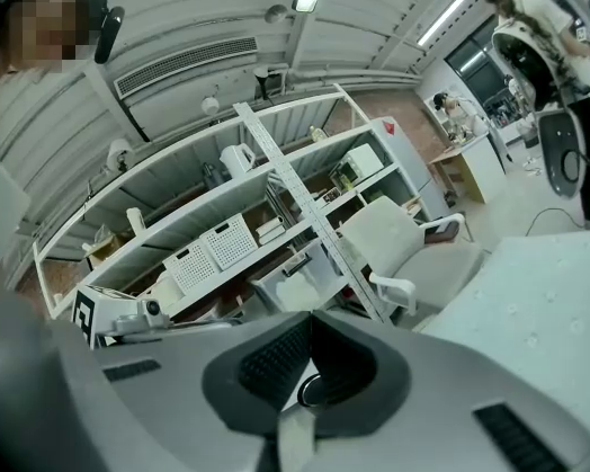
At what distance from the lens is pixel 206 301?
4.121 ft

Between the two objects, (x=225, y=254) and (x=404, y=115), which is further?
(x=404, y=115)

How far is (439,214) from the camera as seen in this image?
1390mm

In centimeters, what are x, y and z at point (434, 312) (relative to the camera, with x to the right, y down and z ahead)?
(59.3, 34.3, 56.7)

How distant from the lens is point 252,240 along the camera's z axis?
0.902 meters

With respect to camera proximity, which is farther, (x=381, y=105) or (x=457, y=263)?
(x=381, y=105)

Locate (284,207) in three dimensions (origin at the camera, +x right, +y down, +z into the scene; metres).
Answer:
(-0.102, -0.263, 1.566)

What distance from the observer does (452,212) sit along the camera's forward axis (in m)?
1.834

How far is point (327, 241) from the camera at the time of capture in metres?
1.002

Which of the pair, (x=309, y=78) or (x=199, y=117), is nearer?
(x=199, y=117)

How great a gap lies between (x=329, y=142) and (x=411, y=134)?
2571mm

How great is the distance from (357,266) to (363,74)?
9.756 feet

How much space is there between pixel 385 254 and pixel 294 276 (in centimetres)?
54.3

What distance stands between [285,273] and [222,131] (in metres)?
1.022

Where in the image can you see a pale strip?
[295,437]

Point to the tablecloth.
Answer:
[562,303]

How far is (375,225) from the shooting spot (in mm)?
972

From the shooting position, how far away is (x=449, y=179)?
2.031m

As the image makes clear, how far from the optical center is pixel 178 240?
1162 millimetres
